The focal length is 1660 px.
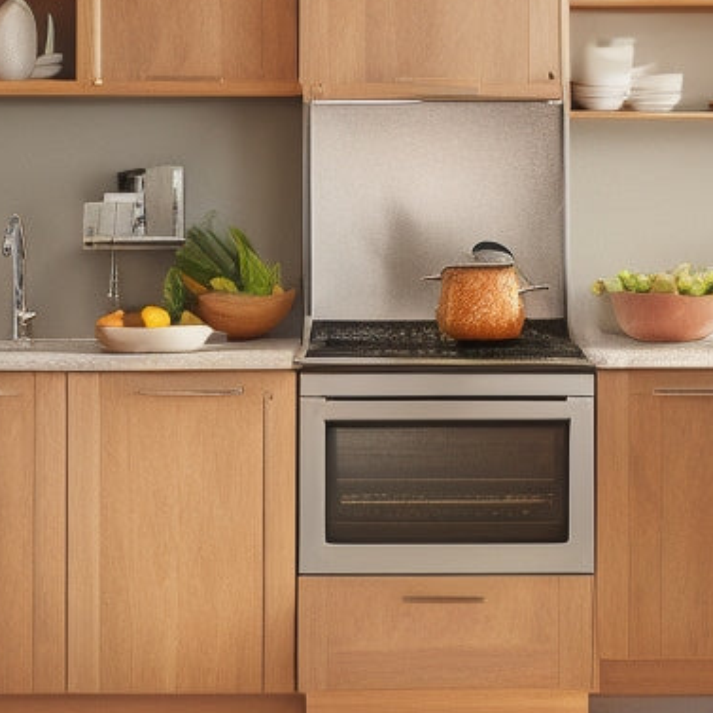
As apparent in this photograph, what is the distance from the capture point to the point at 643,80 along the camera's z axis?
426cm

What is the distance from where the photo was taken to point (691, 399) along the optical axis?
3.87 m

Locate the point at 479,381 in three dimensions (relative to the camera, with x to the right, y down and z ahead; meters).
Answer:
(0.28, 0.06, 3.83)

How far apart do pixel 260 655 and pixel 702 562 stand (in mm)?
1048

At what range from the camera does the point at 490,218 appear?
444 cm

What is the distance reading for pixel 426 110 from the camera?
4425mm

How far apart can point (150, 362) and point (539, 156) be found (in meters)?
1.24

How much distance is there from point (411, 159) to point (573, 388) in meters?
0.92

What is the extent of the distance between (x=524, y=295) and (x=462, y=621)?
96cm

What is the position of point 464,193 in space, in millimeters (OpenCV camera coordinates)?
(289, -436, 4437)

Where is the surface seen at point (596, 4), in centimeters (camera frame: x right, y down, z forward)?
(63, -91, 425)

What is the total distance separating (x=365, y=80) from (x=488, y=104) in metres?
0.45

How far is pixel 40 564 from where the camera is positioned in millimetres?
3908

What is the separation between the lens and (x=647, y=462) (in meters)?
3.88

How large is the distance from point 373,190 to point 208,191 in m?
0.45

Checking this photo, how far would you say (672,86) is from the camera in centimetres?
425

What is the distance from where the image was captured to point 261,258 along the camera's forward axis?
14.9 ft

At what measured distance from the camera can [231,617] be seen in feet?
12.8
